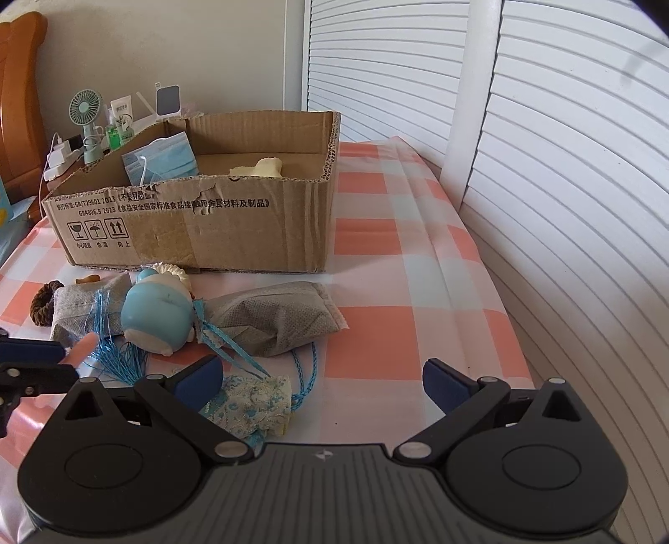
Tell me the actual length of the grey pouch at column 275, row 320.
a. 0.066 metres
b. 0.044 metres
a.
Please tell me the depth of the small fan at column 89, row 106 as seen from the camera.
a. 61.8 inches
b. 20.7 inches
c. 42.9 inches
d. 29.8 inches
b.
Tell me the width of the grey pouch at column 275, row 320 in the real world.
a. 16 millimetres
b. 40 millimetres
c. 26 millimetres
b.
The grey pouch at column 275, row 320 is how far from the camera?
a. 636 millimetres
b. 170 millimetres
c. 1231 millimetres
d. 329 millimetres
b.
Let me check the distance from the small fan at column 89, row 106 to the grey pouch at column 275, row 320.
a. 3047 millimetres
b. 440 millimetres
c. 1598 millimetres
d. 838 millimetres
d.
